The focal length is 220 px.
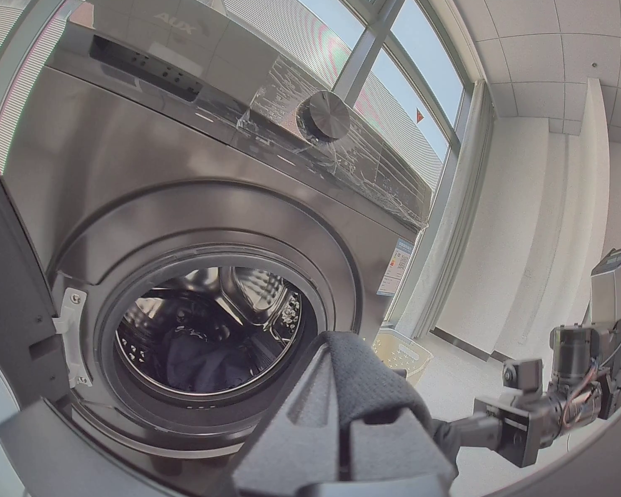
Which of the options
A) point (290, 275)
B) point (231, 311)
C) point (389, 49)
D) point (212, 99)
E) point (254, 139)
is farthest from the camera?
point (389, 49)

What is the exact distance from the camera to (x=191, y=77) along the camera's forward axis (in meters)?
0.142

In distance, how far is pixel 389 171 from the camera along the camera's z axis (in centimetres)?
30.3

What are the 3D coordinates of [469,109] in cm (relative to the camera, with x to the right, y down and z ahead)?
(164.6, -145.3, 162.4)

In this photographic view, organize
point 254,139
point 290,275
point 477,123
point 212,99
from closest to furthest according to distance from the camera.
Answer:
1. point 212,99
2. point 254,139
3. point 290,275
4. point 477,123

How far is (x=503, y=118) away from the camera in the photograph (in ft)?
5.723

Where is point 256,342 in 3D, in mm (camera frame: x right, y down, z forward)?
(-147, 252, 559)

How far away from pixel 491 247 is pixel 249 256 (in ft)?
8.122

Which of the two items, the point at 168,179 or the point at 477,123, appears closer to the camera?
the point at 168,179

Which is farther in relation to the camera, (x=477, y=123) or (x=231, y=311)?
(x=477, y=123)

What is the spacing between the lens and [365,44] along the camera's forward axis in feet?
2.957

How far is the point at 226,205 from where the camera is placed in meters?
0.214

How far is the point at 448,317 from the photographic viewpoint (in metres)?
2.014

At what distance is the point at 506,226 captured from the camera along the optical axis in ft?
5.561

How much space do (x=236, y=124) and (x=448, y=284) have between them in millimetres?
2353

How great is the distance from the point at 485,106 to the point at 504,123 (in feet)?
1.575

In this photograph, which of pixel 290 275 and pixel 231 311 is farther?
pixel 231 311

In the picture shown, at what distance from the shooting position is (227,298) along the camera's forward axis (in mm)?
549

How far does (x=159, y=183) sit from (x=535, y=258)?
8.824 ft

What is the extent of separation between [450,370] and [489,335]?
74.7 cm

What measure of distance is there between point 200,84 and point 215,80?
1.4 centimetres

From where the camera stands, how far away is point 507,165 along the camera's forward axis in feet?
5.621

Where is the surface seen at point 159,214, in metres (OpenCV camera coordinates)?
(-0.143, -0.029, 0.184)
